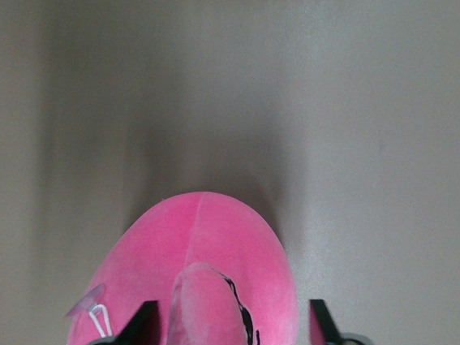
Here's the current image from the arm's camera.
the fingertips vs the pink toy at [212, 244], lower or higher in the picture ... Lower
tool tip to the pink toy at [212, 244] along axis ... 1.8 cm
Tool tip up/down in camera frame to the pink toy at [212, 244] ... Up
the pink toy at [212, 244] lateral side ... Left
